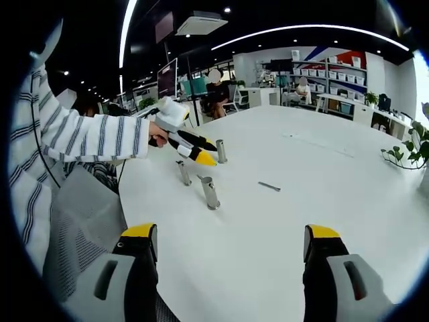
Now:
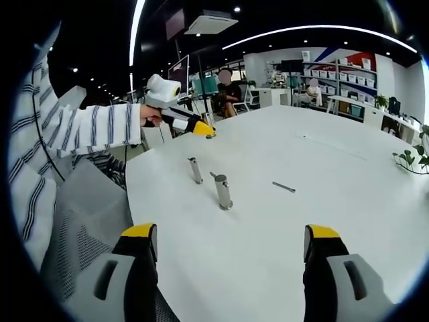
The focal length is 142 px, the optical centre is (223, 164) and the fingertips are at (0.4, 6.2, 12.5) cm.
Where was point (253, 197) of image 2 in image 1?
[239, 197]
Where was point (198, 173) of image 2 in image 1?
[187, 175]
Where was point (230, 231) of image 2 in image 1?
[218, 230]
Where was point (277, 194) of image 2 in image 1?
[264, 194]
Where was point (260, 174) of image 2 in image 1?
[247, 174]
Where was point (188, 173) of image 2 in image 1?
[177, 175]
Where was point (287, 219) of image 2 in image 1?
[274, 217]
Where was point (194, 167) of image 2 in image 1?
[182, 170]
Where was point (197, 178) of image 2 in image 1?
[185, 180]
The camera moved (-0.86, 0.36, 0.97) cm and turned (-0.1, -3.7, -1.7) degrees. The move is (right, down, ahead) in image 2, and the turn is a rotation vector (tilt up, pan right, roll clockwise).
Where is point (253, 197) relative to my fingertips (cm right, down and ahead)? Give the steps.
Match in image 1: (239, 197)
Lens distortion: small
Corrected for the turn = (239, 197) rotated by (0.1, 3.7, 1.7) degrees = (247, 198)
Parallax in x = 247 - 253 = -6 px, too small to triangulate
Depth ≈ 26.5 cm
Right of the camera ≈ 5.6 cm
Down from the camera ≈ 6.4 cm
From the fingertips = (right, down, depth) - fingertips = (5.6, 6.4, 26.5) - (0.4, 6.2, 12.5) = (5.2, 0.2, 14.0) cm
Is that point where the fingertips would close? no
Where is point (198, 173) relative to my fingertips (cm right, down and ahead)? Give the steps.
Match in image 1: (187, 175)
Lens distortion: small
Corrected for the turn = (187, 175) rotated by (0.1, 3.7, 1.7) degrees = (196, 174)
Parallax in x = 196 - 198 = -2 px, too small to triangulate
Depth ≈ 31.6 cm
Right of the camera = (x - centre x) · depth / focal length = (198 - 223) · 31.6 / 142 = -5.6 cm
Down from the camera = (y - centre y) · depth / focal length = (173 - 164) · 31.6 / 142 = 2.0 cm
From the fingertips = (right, down, depth) - fingertips = (-5.6, 2.0, 31.6) - (0.4, 6.2, 12.5) = (-6.0, -4.2, 19.1) cm
Is that point where the fingertips would close? no
